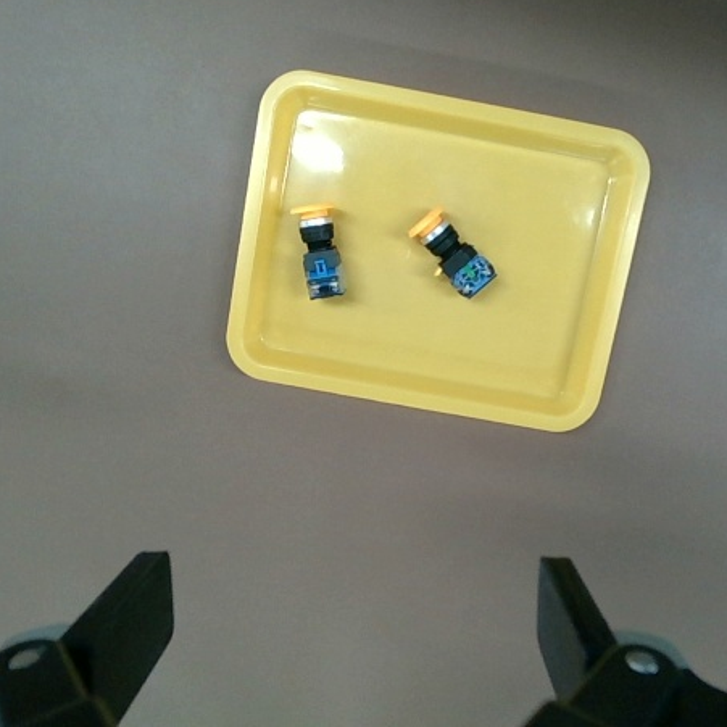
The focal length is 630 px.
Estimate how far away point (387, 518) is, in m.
0.595
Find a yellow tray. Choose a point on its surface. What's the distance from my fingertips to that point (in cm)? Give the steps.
Where the fingertips would meet: at (361, 569), depth ~ 16.4 cm
Yellow tray: at (544, 191), depth ~ 55.5 cm
Forward = object depth - fingertip depth = 55.5 - 16.4 = 39.1 cm
Right of the fingertips ~ 13.7 cm
Down from the fingertips ~ -19.5 cm
Total distance = sqrt(forward**2 + right**2 + down**2) = sqrt(39.1**2 + 13.7**2 + (-19.5)**2) = 45.8 cm
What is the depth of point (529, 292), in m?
0.569
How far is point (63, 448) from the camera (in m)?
0.588
